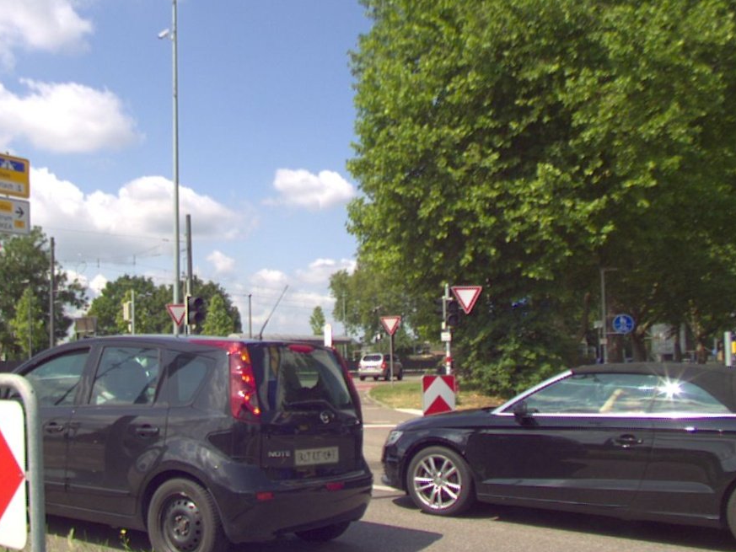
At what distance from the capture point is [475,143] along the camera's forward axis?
27.8 meters

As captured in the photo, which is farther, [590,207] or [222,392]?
[590,207]

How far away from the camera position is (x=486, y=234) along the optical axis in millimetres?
27073

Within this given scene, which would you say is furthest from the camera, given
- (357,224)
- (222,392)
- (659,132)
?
(357,224)

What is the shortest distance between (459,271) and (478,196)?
255 centimetres

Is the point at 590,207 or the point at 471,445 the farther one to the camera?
the point at 590,207

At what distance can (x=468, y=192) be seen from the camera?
26.8 metres

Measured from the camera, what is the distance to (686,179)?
90.6 feet

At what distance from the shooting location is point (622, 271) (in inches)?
1475

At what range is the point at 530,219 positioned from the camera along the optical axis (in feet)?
86.8

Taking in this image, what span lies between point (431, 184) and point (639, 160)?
800 centimetres

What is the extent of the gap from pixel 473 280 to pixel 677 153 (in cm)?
770

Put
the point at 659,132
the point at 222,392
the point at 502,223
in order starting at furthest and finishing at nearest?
the point at 502,223 → the point at 659,132 → the point at 222,392

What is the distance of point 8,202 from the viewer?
1898 cm

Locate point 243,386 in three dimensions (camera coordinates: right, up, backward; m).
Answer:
(-0.76, -0.66, -5.07)

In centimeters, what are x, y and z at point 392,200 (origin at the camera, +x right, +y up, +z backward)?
(67, 230, -2751)

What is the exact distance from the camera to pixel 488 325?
1114 inches

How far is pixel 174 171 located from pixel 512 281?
37.7ft

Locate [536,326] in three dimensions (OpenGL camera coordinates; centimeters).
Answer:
(543, -167, -2925)

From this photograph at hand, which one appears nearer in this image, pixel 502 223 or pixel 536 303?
pixel 502 223

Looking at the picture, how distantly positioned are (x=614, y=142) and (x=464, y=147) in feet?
14.9

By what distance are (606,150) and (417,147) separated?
18.3 ft

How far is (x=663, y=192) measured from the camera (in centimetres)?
2615
